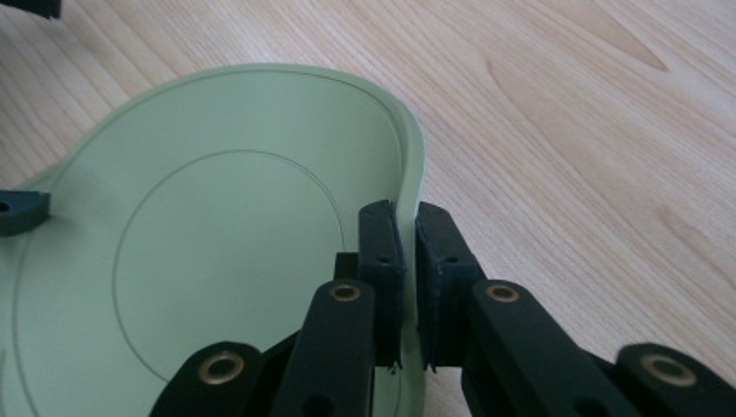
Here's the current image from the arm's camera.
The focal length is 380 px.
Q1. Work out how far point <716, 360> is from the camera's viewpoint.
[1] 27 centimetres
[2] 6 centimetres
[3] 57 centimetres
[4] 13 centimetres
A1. [4] 13 centimetres

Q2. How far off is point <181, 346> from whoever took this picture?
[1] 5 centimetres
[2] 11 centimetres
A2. [2] 11 centimetres

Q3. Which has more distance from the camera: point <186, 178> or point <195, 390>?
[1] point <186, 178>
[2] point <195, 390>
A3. [1] point <186, 178>

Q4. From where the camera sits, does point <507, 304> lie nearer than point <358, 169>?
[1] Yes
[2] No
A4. [1] Yes

